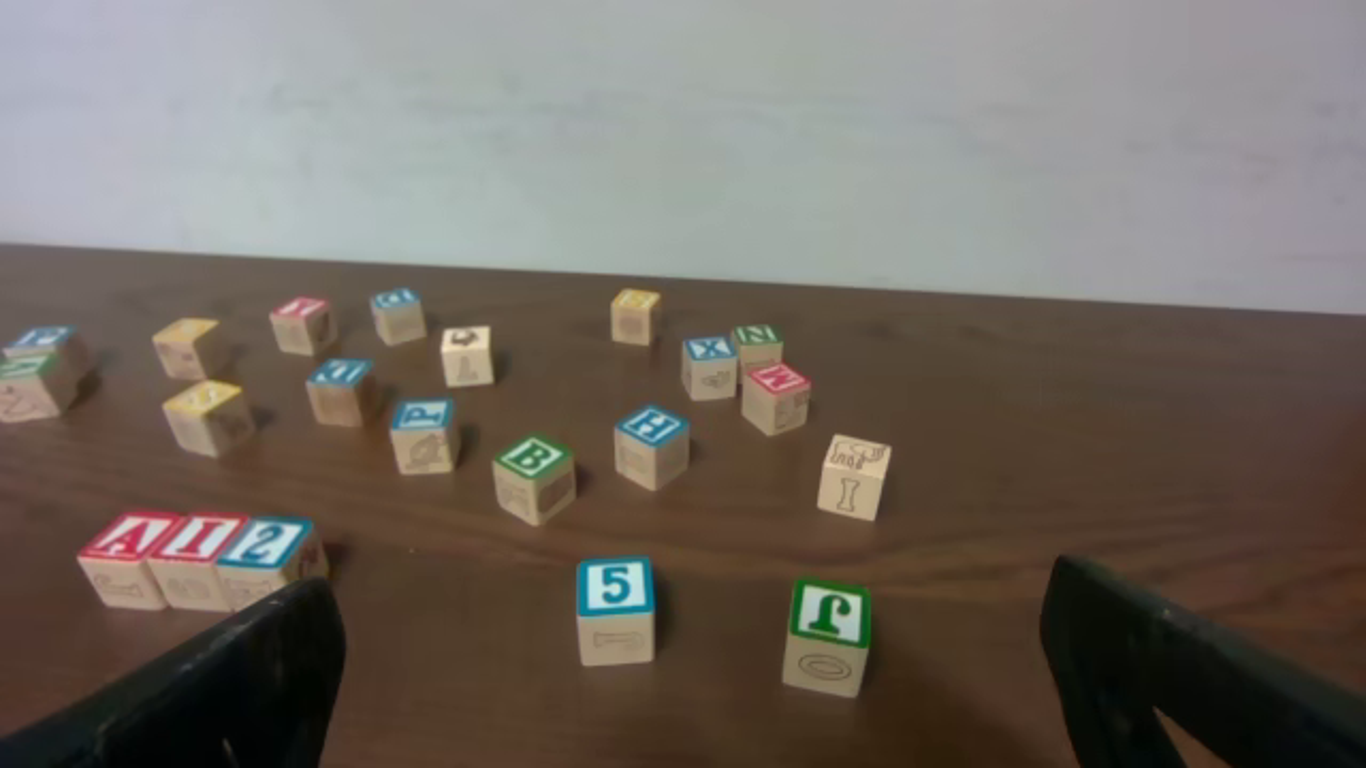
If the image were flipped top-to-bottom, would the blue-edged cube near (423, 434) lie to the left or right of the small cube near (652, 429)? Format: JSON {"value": "left"}
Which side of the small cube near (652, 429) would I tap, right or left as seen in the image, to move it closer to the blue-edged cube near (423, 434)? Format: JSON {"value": "right"}
